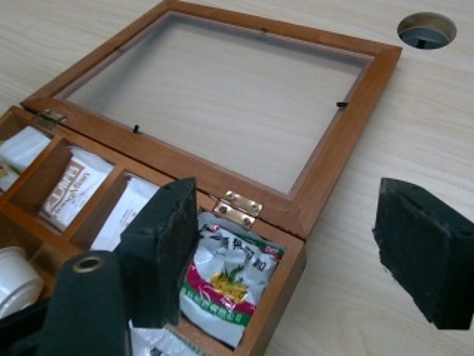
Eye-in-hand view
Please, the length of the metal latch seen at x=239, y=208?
Around 23 millimetres, longest side.

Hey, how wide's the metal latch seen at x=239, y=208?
Maybe 15 millimetres.

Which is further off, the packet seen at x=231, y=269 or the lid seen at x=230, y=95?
That's the lid.

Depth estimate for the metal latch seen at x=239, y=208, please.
I'd estimate 185 millimetres.

